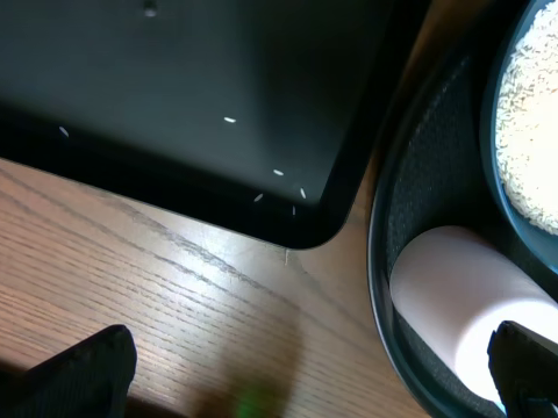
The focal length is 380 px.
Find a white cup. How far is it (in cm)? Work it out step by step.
Position in the image: (462, 290)
Opposite edges: (433, 350), (519, 268)
Size in pixels = √((519 - 433)² + (350 - 268)²) = 119 px
Real size ≈ 6.2 cm
Distance from the camera = focal length × real size / size in pixels = 380 × 6.2 / 119 = 19.8 cm
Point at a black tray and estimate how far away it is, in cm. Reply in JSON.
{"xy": [14, 132], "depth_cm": 21.2}
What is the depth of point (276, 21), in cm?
20.9
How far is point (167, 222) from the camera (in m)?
0.24
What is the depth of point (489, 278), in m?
0.18
